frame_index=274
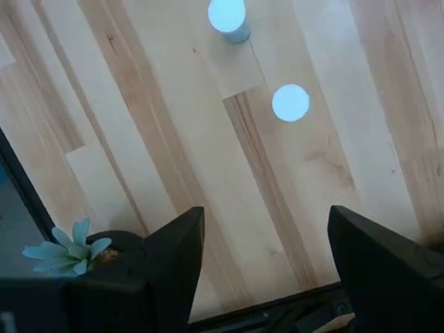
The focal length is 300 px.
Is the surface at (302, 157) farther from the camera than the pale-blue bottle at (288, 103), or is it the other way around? The surface at (302, 157)
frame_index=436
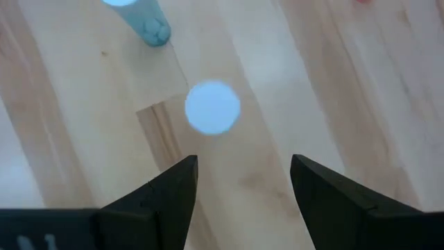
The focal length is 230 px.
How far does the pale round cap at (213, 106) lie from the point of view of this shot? 4.3 in
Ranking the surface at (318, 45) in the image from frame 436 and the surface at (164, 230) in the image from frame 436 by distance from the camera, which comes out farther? The surface at (318, 45) in the image from frame 436
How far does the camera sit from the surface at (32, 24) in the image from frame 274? 11.8 in
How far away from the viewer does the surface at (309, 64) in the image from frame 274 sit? 10.3 in
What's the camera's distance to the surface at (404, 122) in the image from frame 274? 10.1 in
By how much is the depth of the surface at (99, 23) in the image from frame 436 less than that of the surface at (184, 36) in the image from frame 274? 4.2 in
